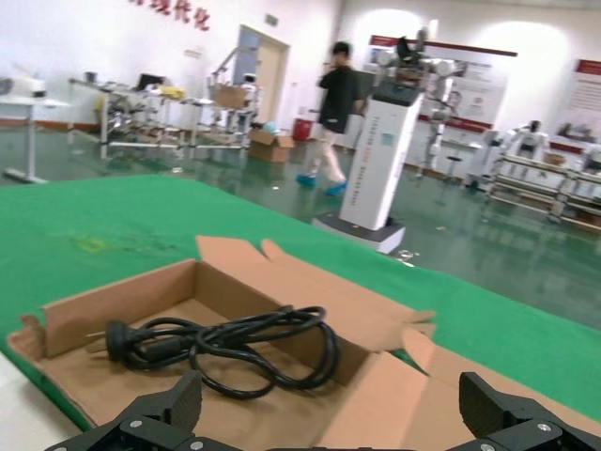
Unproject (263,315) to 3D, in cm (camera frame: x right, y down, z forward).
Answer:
(-4.0, 8.9, 37.4)

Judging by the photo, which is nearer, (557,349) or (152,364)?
(152,364)

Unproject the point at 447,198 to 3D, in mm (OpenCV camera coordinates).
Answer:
(2090, -418, 5297)

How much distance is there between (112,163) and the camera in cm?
387.6

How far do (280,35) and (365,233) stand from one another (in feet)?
16.594

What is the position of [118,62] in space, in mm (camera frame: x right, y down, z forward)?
(-2298, -2066, 4555)

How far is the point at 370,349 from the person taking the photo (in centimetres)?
36.1

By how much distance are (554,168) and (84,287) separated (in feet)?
20.188

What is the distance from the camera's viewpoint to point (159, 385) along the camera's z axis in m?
0.324

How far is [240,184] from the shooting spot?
407.0 cm

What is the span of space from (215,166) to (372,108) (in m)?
2.669

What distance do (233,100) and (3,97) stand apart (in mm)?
3056

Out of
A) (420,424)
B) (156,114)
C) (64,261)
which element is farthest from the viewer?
(156,114)

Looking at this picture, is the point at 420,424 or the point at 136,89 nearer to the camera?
the point at 420,424

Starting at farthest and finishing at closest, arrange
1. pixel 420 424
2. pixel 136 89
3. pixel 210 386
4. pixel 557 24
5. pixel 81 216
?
pixel 557 24
pixel 136 89
pixel 81 216
pixel 210 386
pixel 420 424

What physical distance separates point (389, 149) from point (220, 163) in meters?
2.962

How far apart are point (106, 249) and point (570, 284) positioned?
372.2 centimetres

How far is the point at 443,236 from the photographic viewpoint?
3.721 m

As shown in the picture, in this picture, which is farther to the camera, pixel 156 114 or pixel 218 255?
pixel 156 114

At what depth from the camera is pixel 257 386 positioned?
349 millimetres

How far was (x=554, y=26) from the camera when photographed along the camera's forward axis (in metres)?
5.310

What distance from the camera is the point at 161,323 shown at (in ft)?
1.220

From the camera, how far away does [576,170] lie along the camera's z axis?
5.063 m
